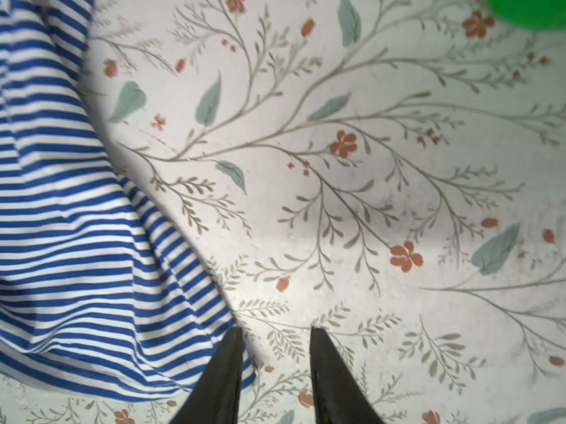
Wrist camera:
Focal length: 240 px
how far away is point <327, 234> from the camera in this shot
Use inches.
6.1 inches.
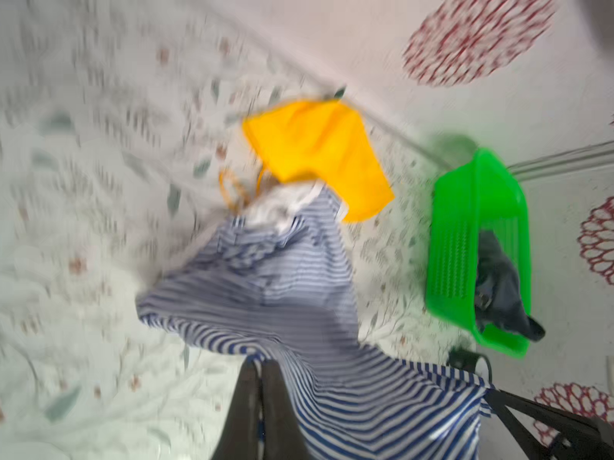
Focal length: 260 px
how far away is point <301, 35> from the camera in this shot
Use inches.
16.0 inches.
